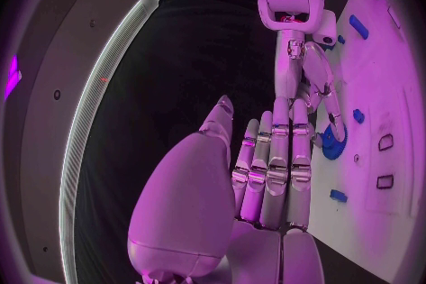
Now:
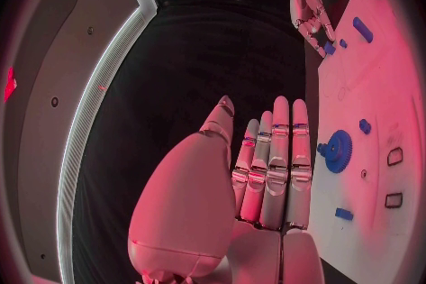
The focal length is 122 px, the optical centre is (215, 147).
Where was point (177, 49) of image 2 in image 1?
[180, 41]
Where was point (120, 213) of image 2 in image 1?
[123, 203]
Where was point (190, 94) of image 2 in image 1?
[193, 86]
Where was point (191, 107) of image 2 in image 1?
[193, 99]
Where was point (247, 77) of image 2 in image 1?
[248, 70]
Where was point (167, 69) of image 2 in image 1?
[169, 62]
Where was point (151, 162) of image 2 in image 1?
[154, 152]
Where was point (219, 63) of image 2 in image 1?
[221, 56]
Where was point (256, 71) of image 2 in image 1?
[257, 65]
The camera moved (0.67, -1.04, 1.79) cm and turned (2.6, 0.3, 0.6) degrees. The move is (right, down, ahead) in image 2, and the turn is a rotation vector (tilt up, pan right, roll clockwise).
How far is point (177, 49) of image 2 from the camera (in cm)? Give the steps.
In image 1: (180, 41)
Lens distortion: too large to triangulate
Depth by eye ≈ 85.5 cm
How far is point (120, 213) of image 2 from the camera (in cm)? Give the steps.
In image 1: (123, 203)
Lens distortion: too large to triangulate
Depth by eye ≈ 63.8 cm
